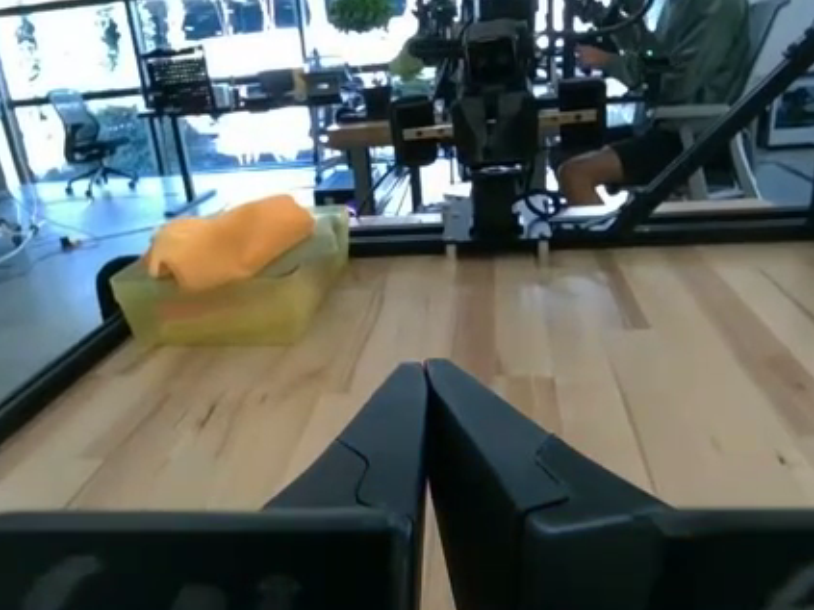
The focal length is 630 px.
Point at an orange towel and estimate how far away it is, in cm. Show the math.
Pixel: (212, 253)
Opposite edges: (149, 265), (314, 225)
Size in pixels = sqrt((314 - 149)**2 + (265 - 225)**2) = 170 px
Real size ~ 15.3 cm
Distance = focal length * real size / size in pixels = 630 * 15.3 / 170 = 56.7 cm
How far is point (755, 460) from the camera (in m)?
0.358
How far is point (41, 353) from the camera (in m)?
2.657
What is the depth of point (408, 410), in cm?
8.4
